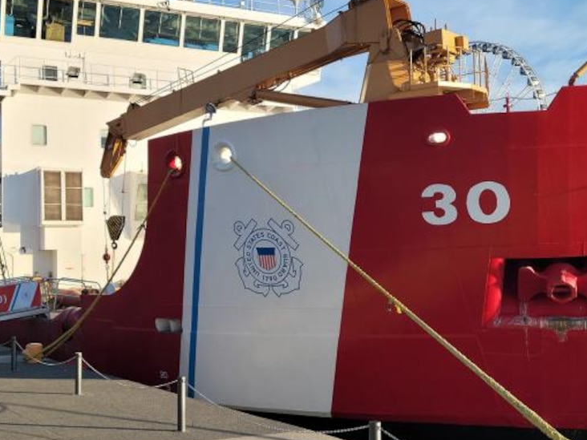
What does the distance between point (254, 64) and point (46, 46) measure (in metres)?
8.48

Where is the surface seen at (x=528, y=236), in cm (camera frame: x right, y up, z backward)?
(228, -16, -869)

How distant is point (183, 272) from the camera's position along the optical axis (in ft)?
35.0

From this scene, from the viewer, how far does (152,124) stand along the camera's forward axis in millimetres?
13714

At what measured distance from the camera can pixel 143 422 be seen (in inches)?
341

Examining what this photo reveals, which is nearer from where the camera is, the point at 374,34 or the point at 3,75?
the point at 374,34

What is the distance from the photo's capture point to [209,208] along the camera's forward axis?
10515 mm

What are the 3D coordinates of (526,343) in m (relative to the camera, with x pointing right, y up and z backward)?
(2.26, -1.20, -8.68)

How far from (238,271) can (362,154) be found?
6.58 ft

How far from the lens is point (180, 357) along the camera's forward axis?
1075 centimetres

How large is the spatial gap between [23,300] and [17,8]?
22.2 feet

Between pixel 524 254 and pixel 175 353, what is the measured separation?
14.7 ft

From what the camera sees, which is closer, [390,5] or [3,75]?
[390,5]

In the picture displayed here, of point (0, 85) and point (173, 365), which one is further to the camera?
point (0, 85)

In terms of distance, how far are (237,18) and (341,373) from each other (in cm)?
1212

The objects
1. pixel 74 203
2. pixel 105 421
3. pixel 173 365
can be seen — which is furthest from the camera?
pixel 74 203

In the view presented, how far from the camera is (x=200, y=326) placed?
10447 millimetres

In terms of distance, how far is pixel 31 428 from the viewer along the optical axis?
8.44m

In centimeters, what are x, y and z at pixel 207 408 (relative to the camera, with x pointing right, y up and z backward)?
(-91, -198, -932)

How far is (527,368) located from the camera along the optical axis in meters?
8.69

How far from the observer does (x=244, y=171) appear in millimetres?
10055

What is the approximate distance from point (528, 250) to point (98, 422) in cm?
453

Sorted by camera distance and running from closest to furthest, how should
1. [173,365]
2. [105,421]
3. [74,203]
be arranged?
1. [105,421]
2. [173,365]
3. [74,203]
